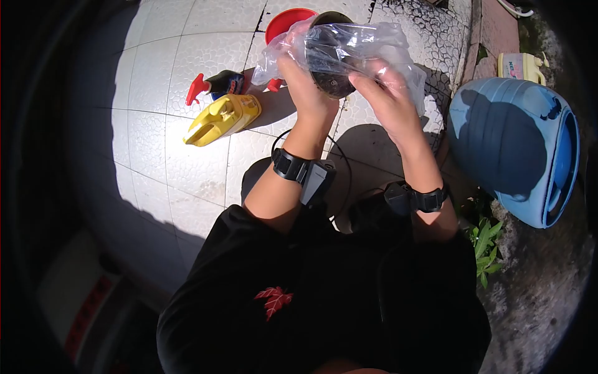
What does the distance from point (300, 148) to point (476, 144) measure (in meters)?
0.474

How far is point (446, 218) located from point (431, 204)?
0.152ft

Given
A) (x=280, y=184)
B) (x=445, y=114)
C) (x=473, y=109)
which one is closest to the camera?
(x=280, y=184)

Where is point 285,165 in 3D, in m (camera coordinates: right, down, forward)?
(-0.032, -0.037, 0.266)

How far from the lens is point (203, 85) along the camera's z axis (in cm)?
41.1

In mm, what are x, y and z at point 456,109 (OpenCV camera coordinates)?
(466, -259, 427)

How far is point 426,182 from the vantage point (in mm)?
235

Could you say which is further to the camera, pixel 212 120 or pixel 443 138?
pixel 443 138

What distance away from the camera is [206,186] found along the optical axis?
83.1cm

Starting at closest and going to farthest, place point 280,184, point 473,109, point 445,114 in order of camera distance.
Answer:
point 280,184 < point 473,109 < point 445,114

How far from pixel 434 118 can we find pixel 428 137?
83 millimetres

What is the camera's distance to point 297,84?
19.4cm

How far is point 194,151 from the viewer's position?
768mm

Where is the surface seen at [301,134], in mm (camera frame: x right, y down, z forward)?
(-10, -76, 250)

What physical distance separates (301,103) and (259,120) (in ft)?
1.623

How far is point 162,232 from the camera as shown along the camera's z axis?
1.007m

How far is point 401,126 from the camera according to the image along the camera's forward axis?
19.2 cm

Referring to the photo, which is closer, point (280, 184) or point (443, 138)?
point (280, 184)

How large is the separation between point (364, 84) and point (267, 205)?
0.224 meters

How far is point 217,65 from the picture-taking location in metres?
0.575

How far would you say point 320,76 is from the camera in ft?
0.587

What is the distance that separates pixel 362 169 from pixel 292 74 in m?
0.589
